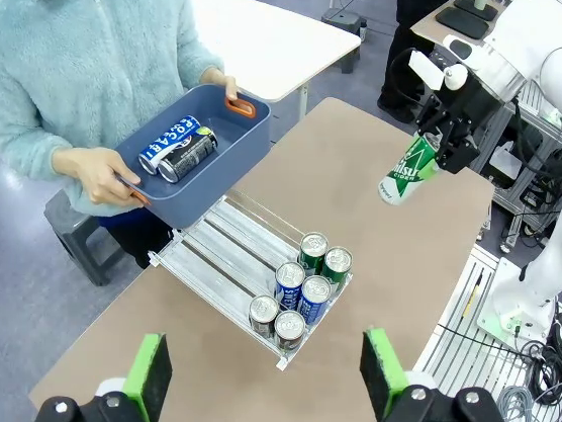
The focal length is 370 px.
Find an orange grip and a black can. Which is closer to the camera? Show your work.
Orange grip: pixel (239, 105), depth ≈ 69.8 cm
Black can: pixel (180, 161), depth ≈ 62.6 cm
Depths: 62.6 < 69.8
Answer: black can
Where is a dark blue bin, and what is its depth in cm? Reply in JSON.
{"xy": [182, 201], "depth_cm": 58.3}
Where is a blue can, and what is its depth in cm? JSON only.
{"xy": [158, 150], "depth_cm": 64.6}
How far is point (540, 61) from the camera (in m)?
0.342
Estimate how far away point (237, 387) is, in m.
0.660
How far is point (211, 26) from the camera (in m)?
1.400
